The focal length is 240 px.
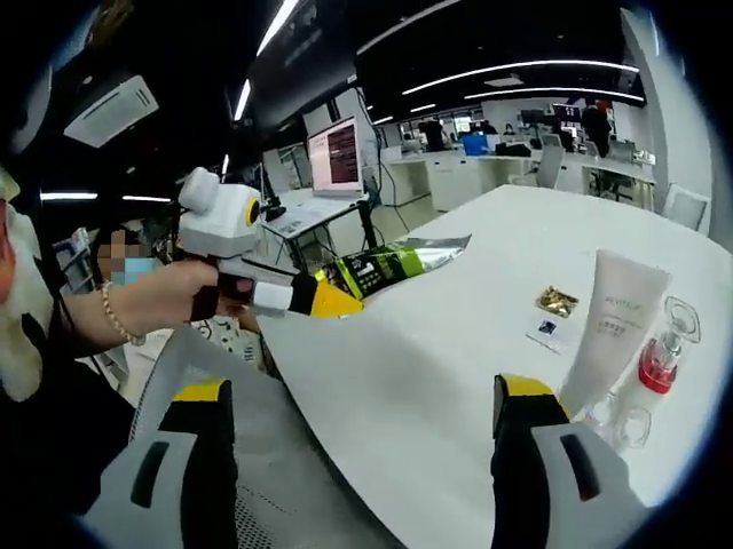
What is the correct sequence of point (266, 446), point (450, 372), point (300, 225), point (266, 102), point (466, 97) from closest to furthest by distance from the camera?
1. point (266, 446)
2. point (450, 372)
3. point (300, 225)
4. point (266, 102)
5. point (466, 97)

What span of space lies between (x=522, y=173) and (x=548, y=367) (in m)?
2.655

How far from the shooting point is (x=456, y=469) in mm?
163

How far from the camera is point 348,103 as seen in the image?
3.805 m

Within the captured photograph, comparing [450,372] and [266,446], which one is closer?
[266,446]

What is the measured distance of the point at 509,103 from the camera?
11.592 feet

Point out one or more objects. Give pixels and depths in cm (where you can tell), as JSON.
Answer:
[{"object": "white tube", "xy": [614, 332]}, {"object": "table", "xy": [458, 355], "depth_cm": 29.0}, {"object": "pouch", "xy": [396, 264], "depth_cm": 22.8}, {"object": "red-liquid bottle", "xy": [662, 356]}, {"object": "mesh chair", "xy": [265, 458]}]

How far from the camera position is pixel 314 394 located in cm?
29.6

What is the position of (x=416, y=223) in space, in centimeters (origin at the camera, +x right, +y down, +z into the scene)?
(65.6, -63.8, 286.5)

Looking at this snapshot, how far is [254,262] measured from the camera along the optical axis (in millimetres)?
223

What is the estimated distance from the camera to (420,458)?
186 mm

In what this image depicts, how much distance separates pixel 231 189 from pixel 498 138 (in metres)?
3.220

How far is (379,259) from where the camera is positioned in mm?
231

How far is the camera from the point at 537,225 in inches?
20.87

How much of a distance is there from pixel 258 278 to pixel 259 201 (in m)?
0.079

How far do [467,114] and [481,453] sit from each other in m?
6.008

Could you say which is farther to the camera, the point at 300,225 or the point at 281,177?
the point at 281,177

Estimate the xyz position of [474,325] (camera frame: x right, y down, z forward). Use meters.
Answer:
(0.165, 0.073, 0.326)
